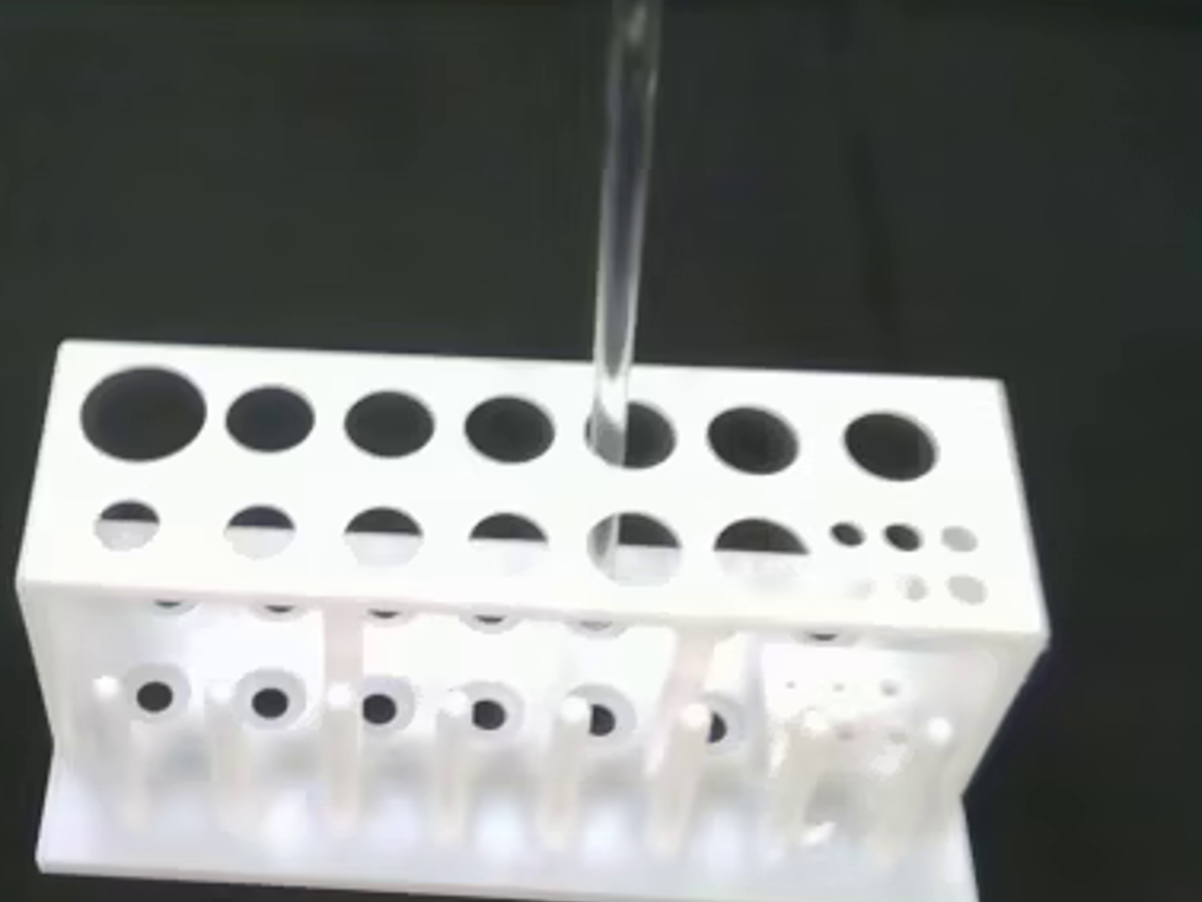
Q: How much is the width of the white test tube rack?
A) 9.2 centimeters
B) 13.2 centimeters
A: B
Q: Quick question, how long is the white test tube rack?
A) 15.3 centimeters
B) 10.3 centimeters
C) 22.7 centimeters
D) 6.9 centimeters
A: C
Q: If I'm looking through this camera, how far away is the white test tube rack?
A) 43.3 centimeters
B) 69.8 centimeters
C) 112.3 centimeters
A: A
